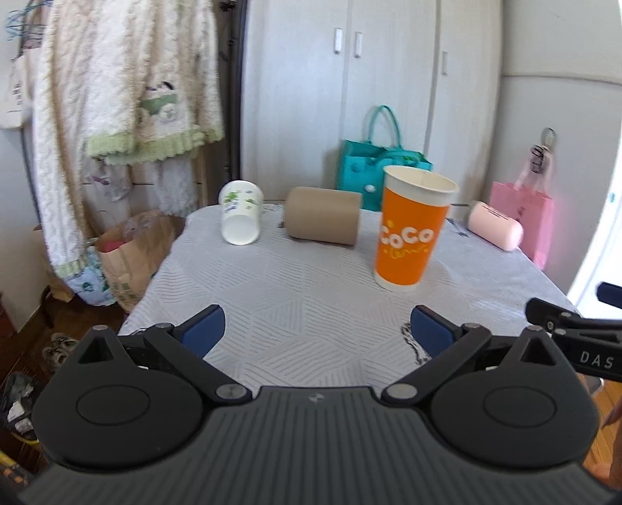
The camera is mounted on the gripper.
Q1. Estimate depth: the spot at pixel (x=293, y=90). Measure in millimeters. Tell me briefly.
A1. Maybe 872 mm.

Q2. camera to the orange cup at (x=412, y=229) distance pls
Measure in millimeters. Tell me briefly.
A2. The orange cup at (x=412, y=229) sits about 282 mm away.

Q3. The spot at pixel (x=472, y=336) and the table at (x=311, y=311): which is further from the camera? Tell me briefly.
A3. Looks like the table at (x=311, y=311).

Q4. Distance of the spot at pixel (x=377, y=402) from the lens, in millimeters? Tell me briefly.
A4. Depth: 57 mm.

